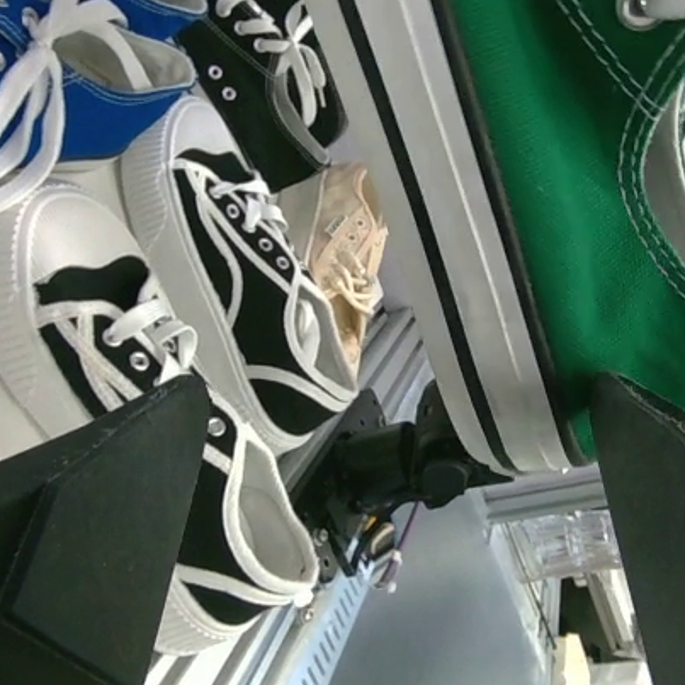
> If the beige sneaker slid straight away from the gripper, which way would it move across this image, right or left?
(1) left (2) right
1
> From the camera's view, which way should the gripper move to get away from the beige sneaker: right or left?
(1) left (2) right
2
